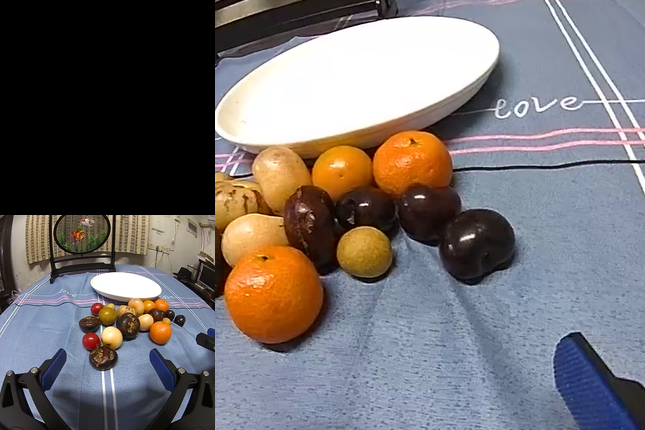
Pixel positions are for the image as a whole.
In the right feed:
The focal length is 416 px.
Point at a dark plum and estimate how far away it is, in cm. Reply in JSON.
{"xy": [476, 242], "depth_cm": 17.8}
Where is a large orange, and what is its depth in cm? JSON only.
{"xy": [273, 294], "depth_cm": 16.9}
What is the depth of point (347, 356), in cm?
16.8
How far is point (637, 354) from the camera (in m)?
0.132
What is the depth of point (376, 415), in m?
0.145
